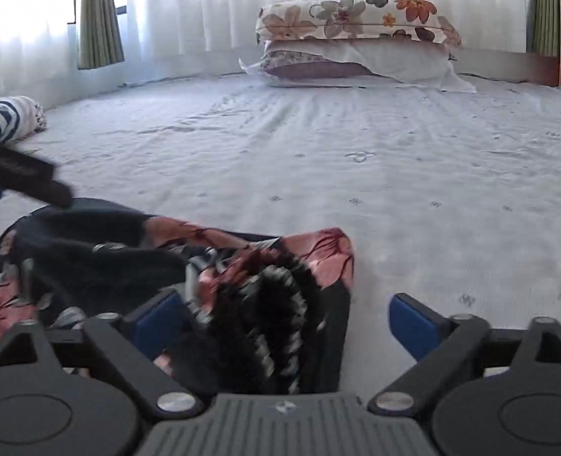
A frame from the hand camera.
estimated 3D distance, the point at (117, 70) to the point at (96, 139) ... 131.4 cm
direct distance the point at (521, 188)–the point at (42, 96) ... 183.9 cm
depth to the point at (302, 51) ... 117.6 cm
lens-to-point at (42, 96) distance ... 142.5 cm
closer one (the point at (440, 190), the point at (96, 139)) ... the point at (440, 190)
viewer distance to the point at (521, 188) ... 40.2 cm
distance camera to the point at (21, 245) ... 26.9 cm
